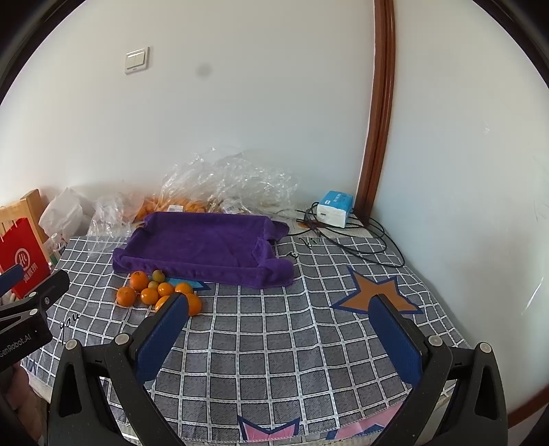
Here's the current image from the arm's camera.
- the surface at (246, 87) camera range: 51.5 cm
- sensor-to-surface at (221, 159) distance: 61.4 cm
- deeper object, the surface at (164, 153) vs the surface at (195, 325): the surface at (164, 153)
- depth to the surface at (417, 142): 45.8 cm
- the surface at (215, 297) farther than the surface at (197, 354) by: 9.6 cm
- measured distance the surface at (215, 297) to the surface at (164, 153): 50.4 cm
